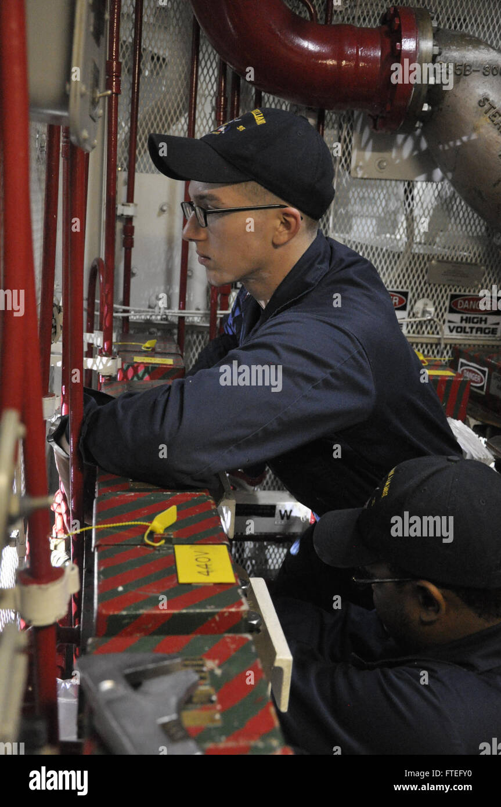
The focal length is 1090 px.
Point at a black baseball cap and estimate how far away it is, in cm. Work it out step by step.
Position in the image: (256, 157)
Opposite edges: (148, 144), (331, 168)
Size in pixels = √((331 - 148)² + (168 - 144)²) = 185 px
True size ≈ 28.3 cm
Distance from the camera = focal length × true size / size in pixels = 1090 × 28.3 / 185 = 166.7 cm
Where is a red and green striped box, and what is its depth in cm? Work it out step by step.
Position in the image: (224, 686)
Opposite edges: (92, 639), (290, 752)
Size in pixels = √((290 - 92)² + (752 - 639)²) = 228 px
True size ≈ 22.3 cm
Distance from the camera = focal length × true size / size in pixels = 1090 × 22.3 / 228 = 106.6 cm
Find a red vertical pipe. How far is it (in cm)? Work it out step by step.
Position in the image: (76, 331)
Opposite edges: (76, 147), (79, 566)
Size in pixels = √((79 - 76)² + (566 - 147)²) = 419 px
True size ≈ 53.5 cm
Distance from the camera = focal length × true size / size in pixels = 1090 × 53.5 / 419 = 139.2 cm
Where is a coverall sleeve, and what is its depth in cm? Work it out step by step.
Position in the image: (235, 407)
Opposite edges: (85, 460), (368, 361)
Size in pixels = √((368 - 85)² + (460 - 361)²) = 300 px
True size ≈ 40.2 cm
Distance from the camera = focal length × true size / size in pixels = 1090 × 40.2 / 300 = 146.1 cm
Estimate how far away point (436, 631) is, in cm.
136.0
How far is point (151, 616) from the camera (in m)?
1.15
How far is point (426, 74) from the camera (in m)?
2.18
